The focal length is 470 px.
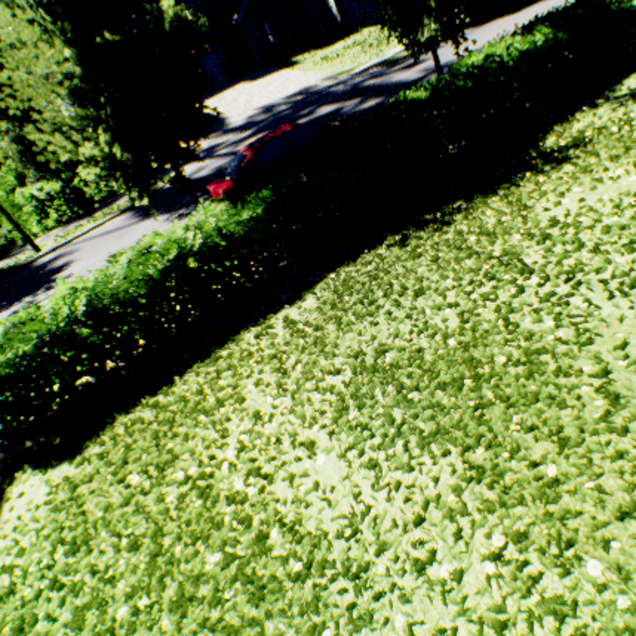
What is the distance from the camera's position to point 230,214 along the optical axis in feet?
26.4

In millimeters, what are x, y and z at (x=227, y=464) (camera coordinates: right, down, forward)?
(-921, 1532, 5239)

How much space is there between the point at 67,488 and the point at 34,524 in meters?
0.49

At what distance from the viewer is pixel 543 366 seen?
397cm

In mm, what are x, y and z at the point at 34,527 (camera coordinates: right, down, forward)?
(-3464, 2567, 6458)

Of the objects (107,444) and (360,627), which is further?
(107,444)

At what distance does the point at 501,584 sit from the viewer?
288cm

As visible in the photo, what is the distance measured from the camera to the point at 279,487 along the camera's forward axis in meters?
4.64

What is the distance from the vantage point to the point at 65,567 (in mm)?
5221

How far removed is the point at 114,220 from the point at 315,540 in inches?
711

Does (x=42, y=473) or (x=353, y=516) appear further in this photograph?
(x=42, y=473)

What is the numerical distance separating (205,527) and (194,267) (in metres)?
4.97

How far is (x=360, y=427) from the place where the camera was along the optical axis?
15.2ft

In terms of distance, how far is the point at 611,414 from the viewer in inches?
130

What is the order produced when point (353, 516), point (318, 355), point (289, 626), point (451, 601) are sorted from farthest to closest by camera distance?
point (318, 355), point (353, 516), point (289, 626), point (451, 601)

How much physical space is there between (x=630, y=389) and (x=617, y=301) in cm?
117

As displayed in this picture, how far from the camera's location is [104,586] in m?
4.66

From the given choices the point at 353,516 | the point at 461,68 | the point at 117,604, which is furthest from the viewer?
the point at 461,68

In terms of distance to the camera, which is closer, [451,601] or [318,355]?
[451,601]

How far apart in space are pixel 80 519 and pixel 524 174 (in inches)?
315

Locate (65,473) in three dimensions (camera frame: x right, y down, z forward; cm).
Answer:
(-347, 215, 719)

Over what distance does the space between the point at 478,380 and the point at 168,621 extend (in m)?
3.23

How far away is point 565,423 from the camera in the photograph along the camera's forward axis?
3.52 meters
